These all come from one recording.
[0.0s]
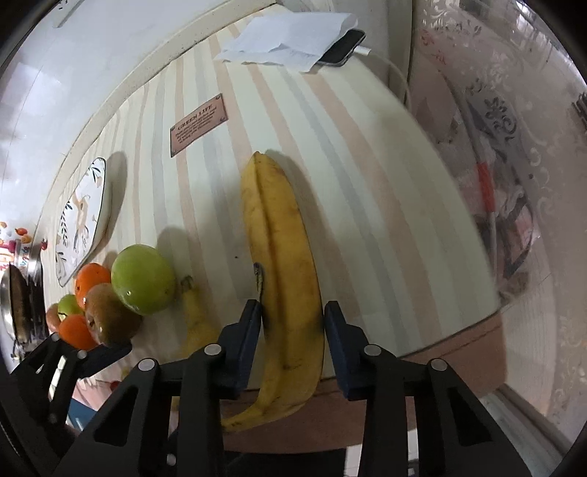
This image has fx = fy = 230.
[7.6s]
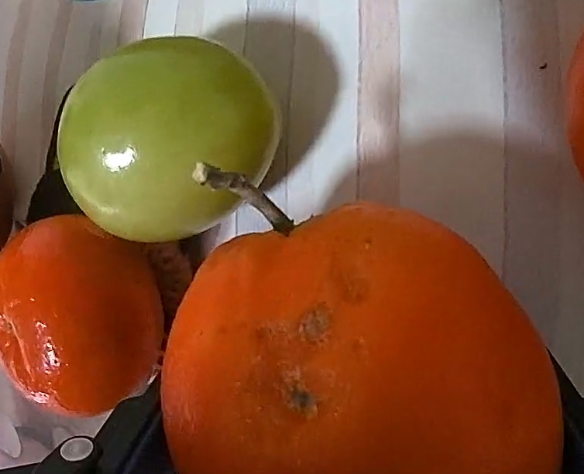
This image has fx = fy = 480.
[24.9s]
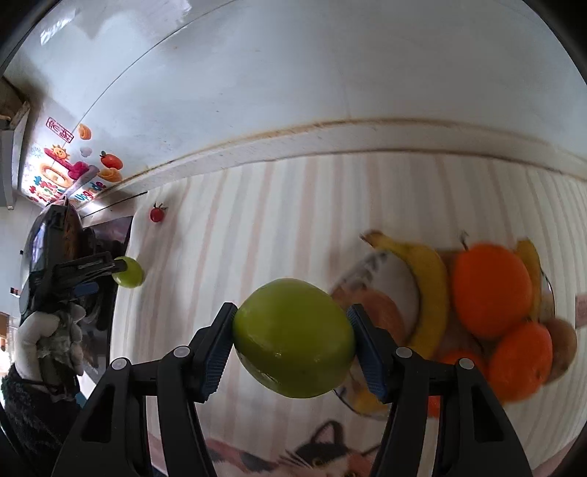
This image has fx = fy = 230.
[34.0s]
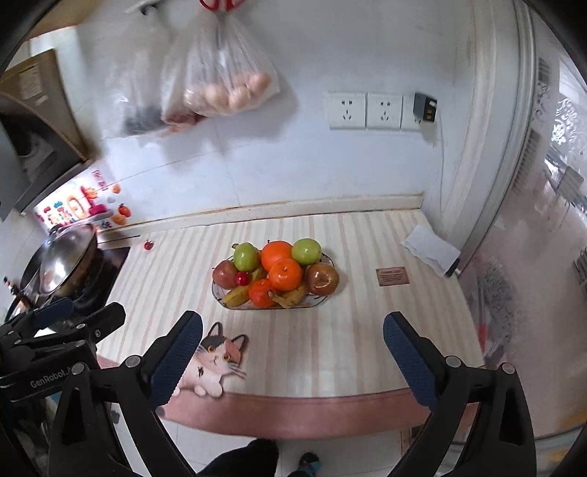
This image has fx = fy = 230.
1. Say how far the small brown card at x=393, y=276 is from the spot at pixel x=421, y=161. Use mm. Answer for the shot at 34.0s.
330mm
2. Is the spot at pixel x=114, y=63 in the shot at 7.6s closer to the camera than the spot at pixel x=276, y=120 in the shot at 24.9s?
yep
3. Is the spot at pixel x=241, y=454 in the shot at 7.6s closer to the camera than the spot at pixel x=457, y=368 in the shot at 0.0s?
yep
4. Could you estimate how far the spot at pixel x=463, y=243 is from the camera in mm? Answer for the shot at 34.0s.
541mm
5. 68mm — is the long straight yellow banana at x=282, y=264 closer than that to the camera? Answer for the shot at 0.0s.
nope
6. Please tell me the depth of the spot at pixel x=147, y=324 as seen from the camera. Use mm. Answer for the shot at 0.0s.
179mm
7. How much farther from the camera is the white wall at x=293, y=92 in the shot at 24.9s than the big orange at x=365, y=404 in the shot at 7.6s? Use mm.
149mm
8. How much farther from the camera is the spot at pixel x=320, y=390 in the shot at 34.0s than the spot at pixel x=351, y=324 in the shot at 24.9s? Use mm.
249mm
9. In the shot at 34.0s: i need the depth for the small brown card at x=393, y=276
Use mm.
485mm
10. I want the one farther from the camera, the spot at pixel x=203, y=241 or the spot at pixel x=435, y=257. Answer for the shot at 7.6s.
the spot at pixel x=203, y=241
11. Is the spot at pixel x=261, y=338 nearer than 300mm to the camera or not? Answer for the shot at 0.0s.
yep
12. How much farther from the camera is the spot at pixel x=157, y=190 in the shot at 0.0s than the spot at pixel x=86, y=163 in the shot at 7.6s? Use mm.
87mm
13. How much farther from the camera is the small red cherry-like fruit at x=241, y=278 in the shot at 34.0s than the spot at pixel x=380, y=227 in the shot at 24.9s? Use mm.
225mm
